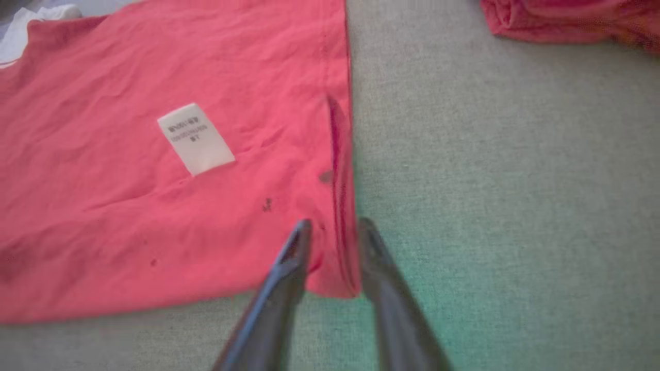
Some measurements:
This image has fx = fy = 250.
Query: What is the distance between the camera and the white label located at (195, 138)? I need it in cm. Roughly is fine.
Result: Roughly 12 cm.
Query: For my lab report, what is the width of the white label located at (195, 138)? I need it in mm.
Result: Somewhere near 24 mm.
